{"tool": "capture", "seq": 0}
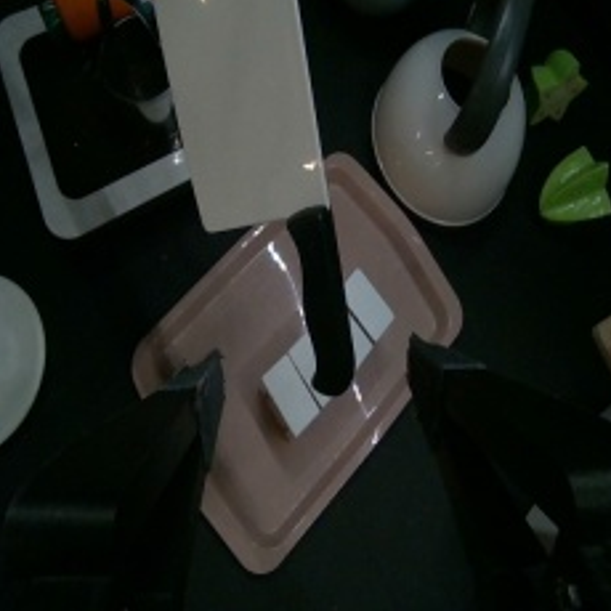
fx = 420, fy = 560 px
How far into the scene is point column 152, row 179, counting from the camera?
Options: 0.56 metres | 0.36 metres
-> 0.36 metres
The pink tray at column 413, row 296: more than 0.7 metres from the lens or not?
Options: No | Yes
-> No
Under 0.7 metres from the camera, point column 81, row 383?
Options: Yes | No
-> Yes
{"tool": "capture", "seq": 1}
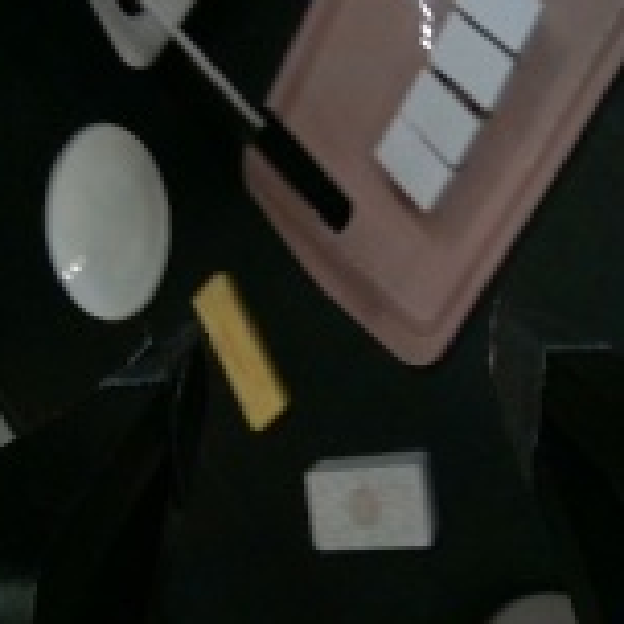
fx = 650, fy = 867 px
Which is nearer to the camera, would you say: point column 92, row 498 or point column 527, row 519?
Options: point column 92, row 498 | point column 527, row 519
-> point column 92, row 498
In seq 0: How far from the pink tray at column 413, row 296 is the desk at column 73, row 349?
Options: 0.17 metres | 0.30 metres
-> 0.30 metres
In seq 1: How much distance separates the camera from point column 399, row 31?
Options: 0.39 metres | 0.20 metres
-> 0.39 metres
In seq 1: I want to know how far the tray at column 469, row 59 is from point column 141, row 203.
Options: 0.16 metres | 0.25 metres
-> 0.25 metres
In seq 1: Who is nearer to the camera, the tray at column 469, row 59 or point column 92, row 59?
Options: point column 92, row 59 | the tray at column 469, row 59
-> the tray at column 469, row 59
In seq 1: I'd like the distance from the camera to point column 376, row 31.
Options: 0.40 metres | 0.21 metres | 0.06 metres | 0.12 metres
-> 0.40 metres
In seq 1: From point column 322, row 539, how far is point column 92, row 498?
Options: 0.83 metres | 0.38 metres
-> 0.38 metres
